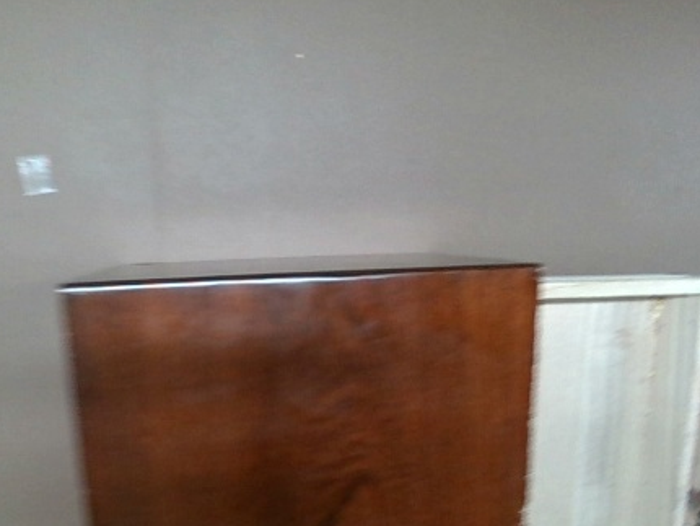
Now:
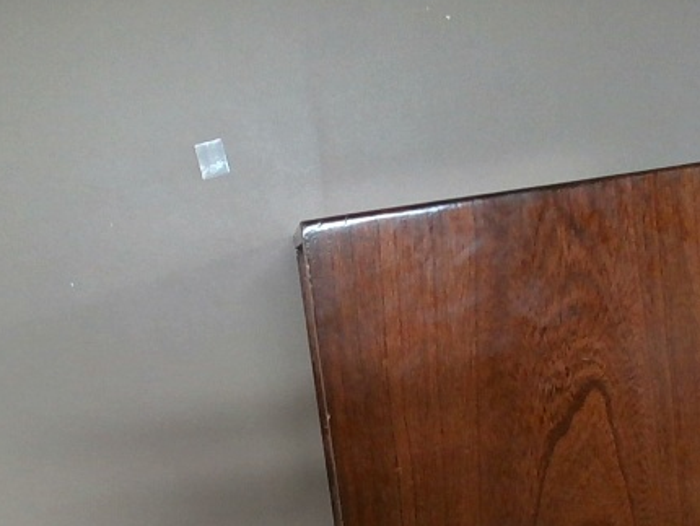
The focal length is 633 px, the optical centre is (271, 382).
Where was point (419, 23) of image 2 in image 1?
[269, 58]
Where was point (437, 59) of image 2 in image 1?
[285, 98]
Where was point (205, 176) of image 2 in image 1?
[29, 193]
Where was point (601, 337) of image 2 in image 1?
[374, 433]
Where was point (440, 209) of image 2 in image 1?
[213, 285]
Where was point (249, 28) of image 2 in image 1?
[87, 38]
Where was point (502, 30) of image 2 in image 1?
[354, 77]
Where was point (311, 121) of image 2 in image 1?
[148, 147]
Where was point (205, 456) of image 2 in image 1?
[15, 487]
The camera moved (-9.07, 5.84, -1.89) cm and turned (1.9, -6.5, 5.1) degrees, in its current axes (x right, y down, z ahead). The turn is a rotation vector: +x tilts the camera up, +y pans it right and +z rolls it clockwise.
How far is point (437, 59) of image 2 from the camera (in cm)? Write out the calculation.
In image 1: (285, 98)
Lens distortion: small
With the camera's turn undone = (285, 98) rotated by (-1.9, 6.5, -5.1) degrees = (332, 118)
Parallax in x = 332 − 437 = -105 px
Pixels from centre = 332 − 271 = 61 px
Depth = (focal length × move right − pixels from centre × move ahead) ÷ parallax = (633 × (-9.07) − 61 × (-1.89)) ÷ (-105) = (-5741.31 − (-115.29)) ÷ (-105) = -5626.02 ÷ (-105) = 53.6 cm
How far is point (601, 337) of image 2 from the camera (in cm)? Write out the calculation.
In image 1: (374, 433)
Lens distortion: small
With the camera's turn undone = (374, 433) rotated by (-1.9, 6.5, -5.1) degrees = (455, 443)
Parallax in x = 455 − 601 = -146 px
Pixels from centre = 455 − 271 = 184 px
Depth = (focal length × move right − pixels from centre × move ahead) ÷ parallax = (633 × (-9.07) − 184 × (-1.89)) ÷ (-146) = (-5741.31 − (-347.76)) ÷ (-146) = -5393.55 ÷ (-146) = 36.9 cm
